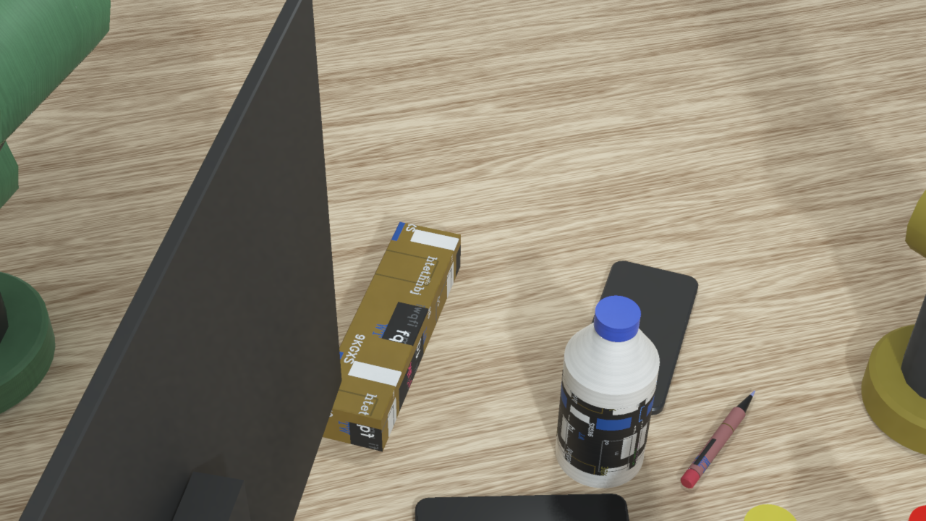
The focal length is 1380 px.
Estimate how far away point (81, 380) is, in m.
1.055
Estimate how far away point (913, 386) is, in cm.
101.1
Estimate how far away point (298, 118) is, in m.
0.750
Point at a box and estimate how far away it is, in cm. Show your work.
Position in the image: (392, 333)
Edges: (353, 319), (424, 349)
Apparent span = √((424 - 353)² + (349 - 319)²) = 77 px
Physical span ≈ 5.9 cm
Distance = focal length × physical span / apparent span = 1380 × 5.9 / 77 = 105.7 cm
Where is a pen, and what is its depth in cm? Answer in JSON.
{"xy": [715, 443], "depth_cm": 100.6}
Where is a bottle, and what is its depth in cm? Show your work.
Position in the image: (606, 396)
Edges: (561, 385), (653, 398)
Apparent span = √((653 - 561)² + (398 - 385)²) = 93 px
Physical span ≈ 6.3 cm
Distance = focal length × physical span / apparent span = 1380 × 6.3 / 93 = 93.5 cm
